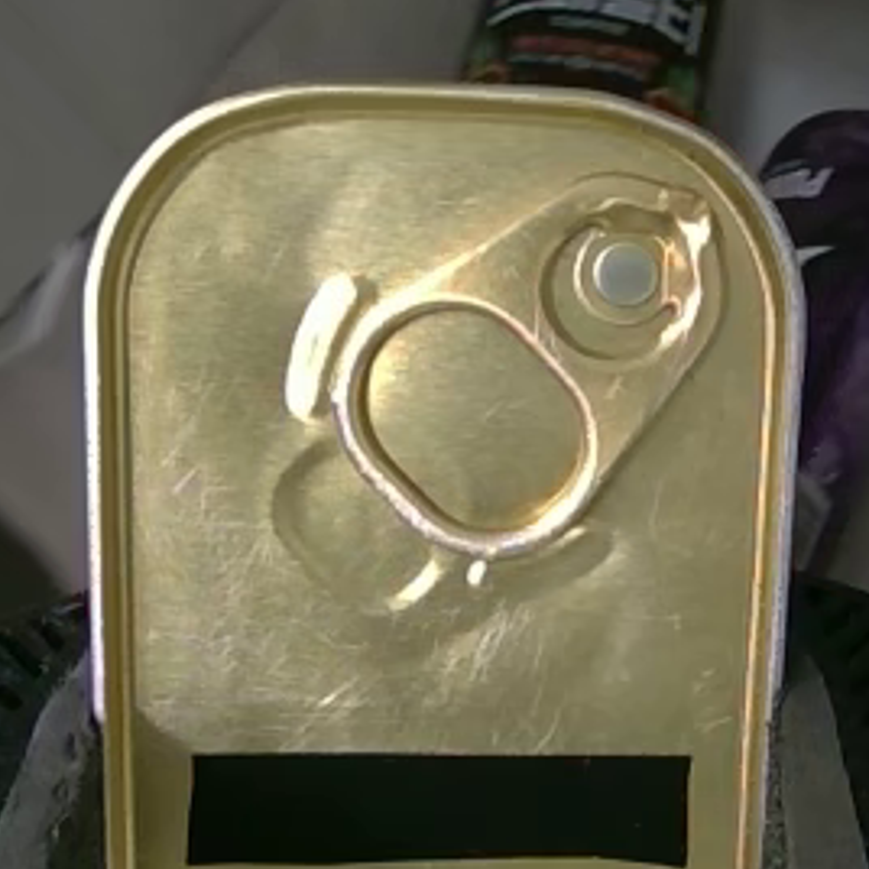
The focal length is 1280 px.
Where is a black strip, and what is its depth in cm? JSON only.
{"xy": [445, 812], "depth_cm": 10.0}
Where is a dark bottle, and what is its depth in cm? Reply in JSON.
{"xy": [604, 11], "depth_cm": 31.3}
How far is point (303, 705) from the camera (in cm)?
9.9
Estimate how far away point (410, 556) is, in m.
0.098
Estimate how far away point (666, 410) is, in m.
0.098
